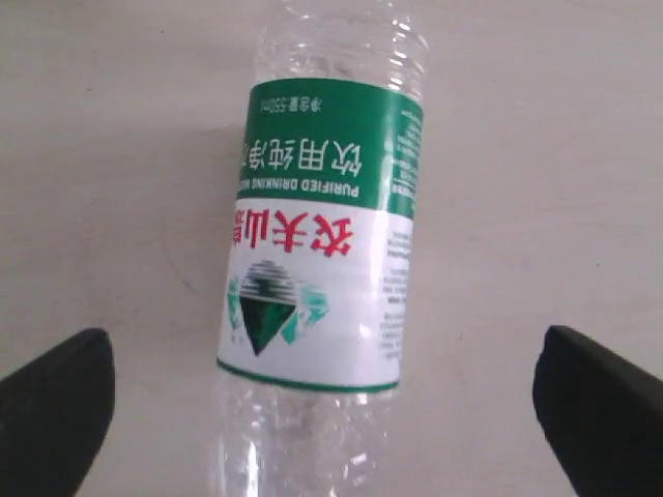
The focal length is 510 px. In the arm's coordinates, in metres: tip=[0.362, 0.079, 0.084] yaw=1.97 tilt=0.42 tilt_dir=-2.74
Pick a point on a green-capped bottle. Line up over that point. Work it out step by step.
Green-capped bottle: at (316, 259)
Where the gripper would land: (326, 345)
Gap right in the picture ≈ -0.003 m
Gap up in the picture ≈ 0.024 m
Picture right, in the arm's axes = (cos(yaw), sin(yaw)) = (cos(1.97), sin(1.97)) = (-0.389, 0.921)
Picture up, in the arm's axes = (-sin(yaw), cos(yaw)) = (-0.921, -0.389)
Move = gap right · picture right + gap up · picture up = -0.003 · (-0.389, 0.921) + 0.024 · (-0.921, -0.389) = (-0.021, -0.012) m
New position = tip + move = (0.362, 0.079) + (-0.021, -0.012) = (0.341, 0.067) m
Distance to move = √((-0.021)² + (-0.012)²) = 0.024 m
Lined up to begin with (within 0.02 m)? 0.024 ≥ 0.02, so no
